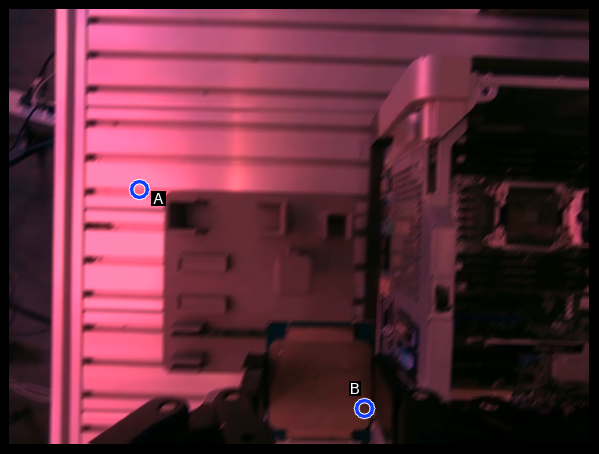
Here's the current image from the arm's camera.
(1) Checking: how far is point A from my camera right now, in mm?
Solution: 415 mm
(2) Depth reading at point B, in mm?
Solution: 143 mm
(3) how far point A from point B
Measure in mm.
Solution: 364 mm
